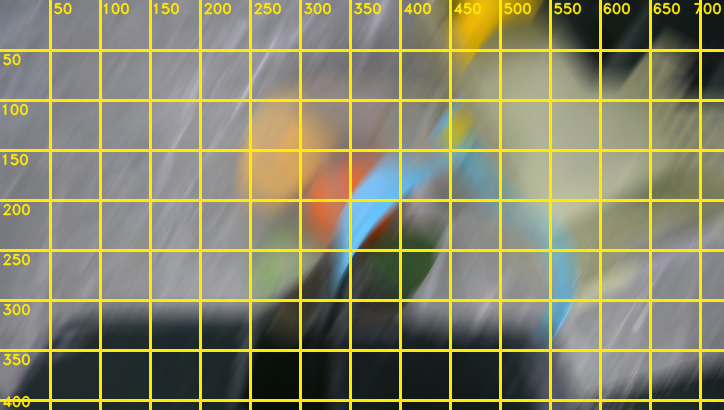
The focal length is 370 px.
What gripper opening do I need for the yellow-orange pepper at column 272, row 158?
roughly 8.4 centimetres

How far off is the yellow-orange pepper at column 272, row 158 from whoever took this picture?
roughly 28.9 centimetres

